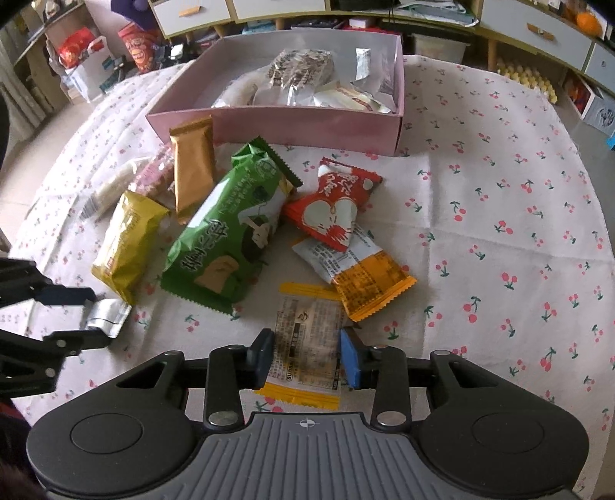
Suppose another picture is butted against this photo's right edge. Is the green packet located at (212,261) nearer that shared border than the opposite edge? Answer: no
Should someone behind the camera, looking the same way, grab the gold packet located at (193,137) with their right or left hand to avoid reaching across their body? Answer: left
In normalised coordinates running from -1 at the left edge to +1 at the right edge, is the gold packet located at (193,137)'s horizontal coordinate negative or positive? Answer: negative
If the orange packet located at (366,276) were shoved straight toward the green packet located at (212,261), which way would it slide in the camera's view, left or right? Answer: left
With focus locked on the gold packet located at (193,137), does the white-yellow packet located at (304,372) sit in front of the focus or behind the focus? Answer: in front of the focus
